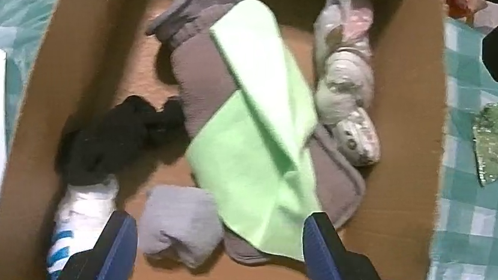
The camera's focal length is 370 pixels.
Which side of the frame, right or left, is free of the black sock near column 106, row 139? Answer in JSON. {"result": "right"}
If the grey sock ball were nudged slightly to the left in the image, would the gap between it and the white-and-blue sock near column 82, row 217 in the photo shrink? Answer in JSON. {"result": "yes"}
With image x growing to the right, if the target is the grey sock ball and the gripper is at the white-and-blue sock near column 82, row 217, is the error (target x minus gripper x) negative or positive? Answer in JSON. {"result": "positive"}
